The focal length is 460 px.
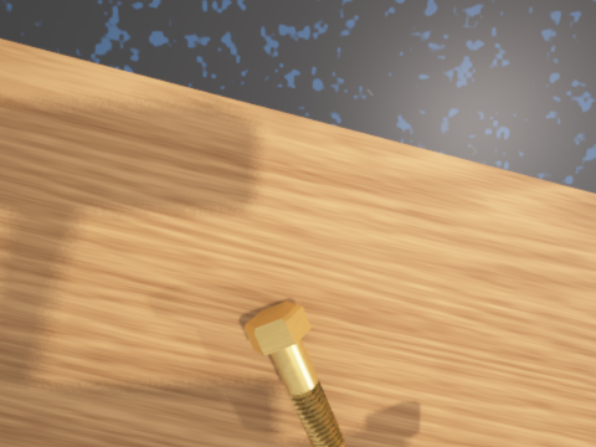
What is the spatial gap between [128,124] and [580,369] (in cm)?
15.3

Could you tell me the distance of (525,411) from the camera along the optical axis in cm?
13.8

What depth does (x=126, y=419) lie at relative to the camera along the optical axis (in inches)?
5.73

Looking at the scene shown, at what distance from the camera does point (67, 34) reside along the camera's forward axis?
12.7 cm

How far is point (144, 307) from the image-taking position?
0.139 m

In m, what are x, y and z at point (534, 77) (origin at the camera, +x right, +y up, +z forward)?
(0.064, 0.040, 0.122)

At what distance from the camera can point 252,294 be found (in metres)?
0.136

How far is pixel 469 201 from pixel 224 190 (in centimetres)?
7.0

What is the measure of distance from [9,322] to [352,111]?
0.118 m

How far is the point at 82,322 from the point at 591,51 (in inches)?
6.44

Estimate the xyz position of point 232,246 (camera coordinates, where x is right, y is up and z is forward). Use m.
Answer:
(-0.019, -0.007, 0.134)

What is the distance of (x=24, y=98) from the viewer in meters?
0.130

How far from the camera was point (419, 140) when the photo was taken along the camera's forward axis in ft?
0.415

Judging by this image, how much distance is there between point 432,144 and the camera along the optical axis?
12.7 centimetres

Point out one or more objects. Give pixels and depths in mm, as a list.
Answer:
- bolt (297,371): 126 mm
